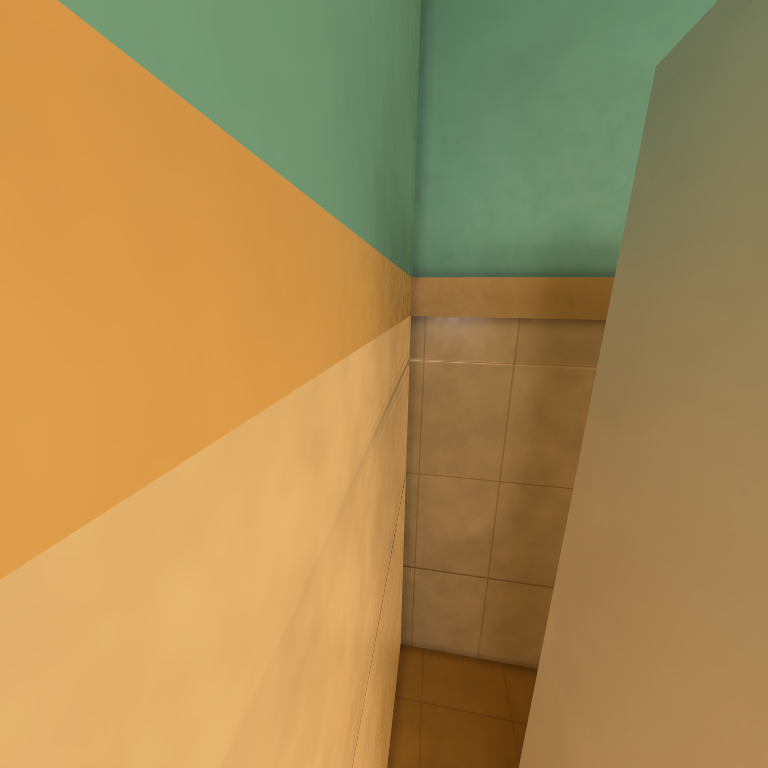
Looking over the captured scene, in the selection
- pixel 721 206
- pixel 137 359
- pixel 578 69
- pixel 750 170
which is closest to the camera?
pixel 137 359

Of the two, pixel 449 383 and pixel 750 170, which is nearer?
pixel 750 170

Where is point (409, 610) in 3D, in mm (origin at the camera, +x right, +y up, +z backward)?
(114, -1012, -1395)

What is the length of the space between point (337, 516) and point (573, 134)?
1.14 metres

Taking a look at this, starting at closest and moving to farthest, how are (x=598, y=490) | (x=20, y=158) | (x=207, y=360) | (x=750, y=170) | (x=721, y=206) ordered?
(x=20, y=158)
(x=207, y=360)
(x=750, y=170)
(x=721, y=206)
(x=598, y=490)

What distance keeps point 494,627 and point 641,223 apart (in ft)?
5.15

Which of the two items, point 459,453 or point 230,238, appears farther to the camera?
point 459,453

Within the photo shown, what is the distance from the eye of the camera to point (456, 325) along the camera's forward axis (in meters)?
1.04

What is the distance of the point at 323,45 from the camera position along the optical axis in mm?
214

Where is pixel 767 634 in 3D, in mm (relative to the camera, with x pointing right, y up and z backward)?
(295, -192, -240)

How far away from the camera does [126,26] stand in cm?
8.4

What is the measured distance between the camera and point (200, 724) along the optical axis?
0.419 ft

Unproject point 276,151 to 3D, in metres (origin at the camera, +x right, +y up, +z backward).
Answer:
(-0.056, 0.121, -0.162)

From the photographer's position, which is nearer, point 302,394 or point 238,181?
point 238,181

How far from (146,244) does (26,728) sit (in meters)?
0.12

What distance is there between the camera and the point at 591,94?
0.83 metres

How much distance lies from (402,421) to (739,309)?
0.75 meters

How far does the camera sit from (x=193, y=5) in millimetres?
105

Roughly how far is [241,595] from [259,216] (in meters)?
0.18

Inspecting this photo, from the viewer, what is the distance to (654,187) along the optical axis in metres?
0.40

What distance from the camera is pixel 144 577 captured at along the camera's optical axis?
98mm

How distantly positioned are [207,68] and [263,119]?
39 millimetres

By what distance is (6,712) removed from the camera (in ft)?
0.22
